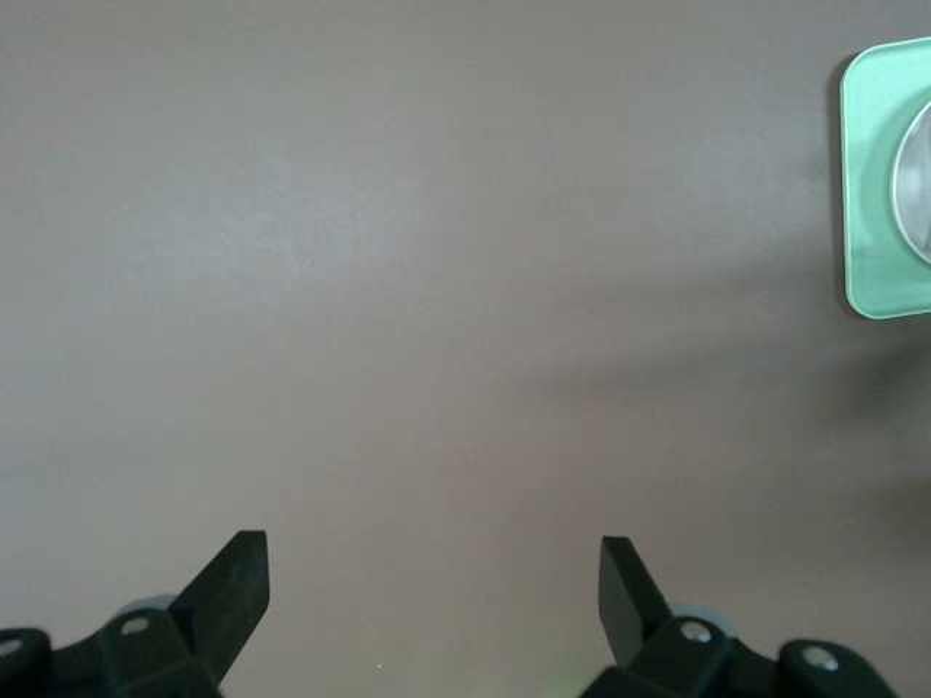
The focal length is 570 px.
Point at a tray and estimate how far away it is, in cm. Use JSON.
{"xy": [873, 218], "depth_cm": 56.5}
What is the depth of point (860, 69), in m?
0.542
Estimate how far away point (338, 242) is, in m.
0.574
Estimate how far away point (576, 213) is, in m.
0.569
